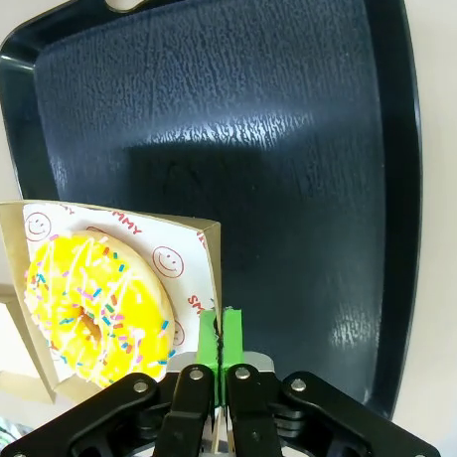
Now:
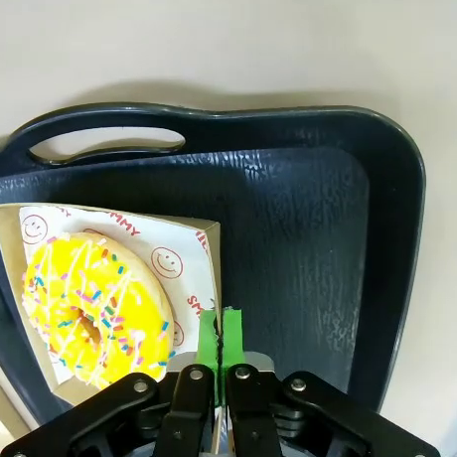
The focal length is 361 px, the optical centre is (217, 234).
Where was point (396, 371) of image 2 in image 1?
[425, 189]
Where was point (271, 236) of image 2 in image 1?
[294, 43]
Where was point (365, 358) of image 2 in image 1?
[392, 156]
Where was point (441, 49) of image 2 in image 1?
out of view
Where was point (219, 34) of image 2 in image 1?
out of view
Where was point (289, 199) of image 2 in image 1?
[304, 13]
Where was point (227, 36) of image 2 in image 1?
out of view
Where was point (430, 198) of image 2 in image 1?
[411, 12]
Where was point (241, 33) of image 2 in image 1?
out of view
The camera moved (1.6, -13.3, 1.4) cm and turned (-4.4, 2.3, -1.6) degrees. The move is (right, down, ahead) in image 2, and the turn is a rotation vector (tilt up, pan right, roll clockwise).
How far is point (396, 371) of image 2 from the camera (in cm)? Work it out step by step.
In image 1: (425, 189)
Lens distortion: too large to triangulate
Depth by eye ≈ 20.6 cm
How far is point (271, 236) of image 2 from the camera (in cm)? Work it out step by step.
In image 1: (294, 43)
Lens distortion: too large to triangulate
Depth by eye ≈ 17.7 cm
